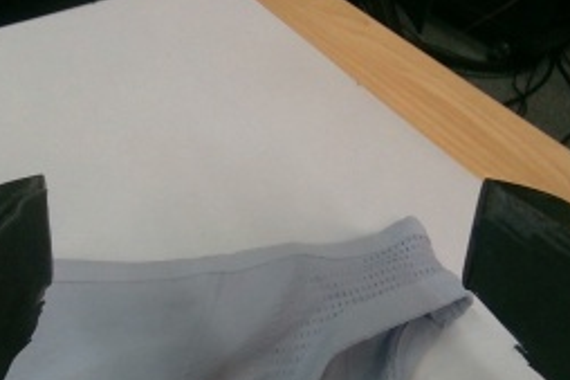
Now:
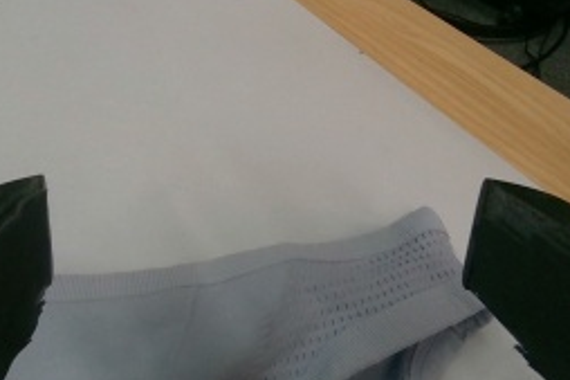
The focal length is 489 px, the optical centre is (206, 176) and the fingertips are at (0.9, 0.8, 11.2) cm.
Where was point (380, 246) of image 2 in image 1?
[373, 247]
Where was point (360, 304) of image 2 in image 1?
[355, 292]
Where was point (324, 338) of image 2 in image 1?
[325, 319]
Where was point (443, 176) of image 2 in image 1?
[428, 193]
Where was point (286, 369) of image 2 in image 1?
[293, 344]
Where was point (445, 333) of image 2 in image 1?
[425, 322]
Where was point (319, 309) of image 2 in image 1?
[321, 295]
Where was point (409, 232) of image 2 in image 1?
[397, 237]
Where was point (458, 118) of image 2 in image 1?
[443, 144]
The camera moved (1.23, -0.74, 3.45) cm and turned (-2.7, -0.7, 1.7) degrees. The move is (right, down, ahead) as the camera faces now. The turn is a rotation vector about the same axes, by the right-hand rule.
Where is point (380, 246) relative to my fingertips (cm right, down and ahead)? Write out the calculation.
Match in image 1: (373, 247)
Lens distortion: small
With the camera's turn undone = (373, 247) rotated by (2.7, 0.7, -1.7) degrees = (380, 219)
Disparity in y = 219 - 246 = -27 px
Pixels from centre = 219 - 176 = 43 px
Depth = (focal length × move down - pixels from centre × move ahead) / disparity = (489 × (-0.74) - 43 × 3.45) / (-27) = (-361.86 - 148.35) / (-27) = -510.21 / (-27) = 18.9 cm
Right of the camera = (x - centre x) × depth / focal length = (380 - 206) × 18.9 / 489 = 6.7 cm
Down from the camera = (y - centre y) × depth / focal length = (246 - 176) × 18.9 / 489 = 2.7 cm
Offset = (right, down, depth) - fingertips = (6.7, 2.7, 18.9) - (0.9, 0.8, 11.2) = (5.8, 1.9, 7.7) cm
Is that point where the fingertips would close? no
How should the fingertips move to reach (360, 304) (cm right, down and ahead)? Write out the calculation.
Match in image 1: (355, 292)
Lens distortion: small
With the camera's turn undone = (355, 292) rotated by (2.7, 0.7, -1.7) degrees = (363, 264)
Disparity in y = 264 - 304 = -40 px
Pixels from centre = 264 - 176 = 88 px
Depth = (focal length × move down - pixels from centre × move ahead) / disparity = (489 × (-0.74) - 88 × 3.45) / (-40) = (-361.86 - 303.6) / (-40) = -665.46 / (-40) = 16.6 cm
Right of the camera = (x - centre x) × depth / focal length = (360 - 206) × 16.6 / 489 = 5.2 cm
Down from the camera = (y - centre y) × depth / focal length = (304 - 176) × 16.6 / 489 = 4.3 cm
Offset = (right, down, depth) - fingertips = (5.2, 4.3, 16.6) - (0.9, 0.8, 11.2) = (4.3, 3.5, 5.4) cm
Is that point where the fingertips would close? no
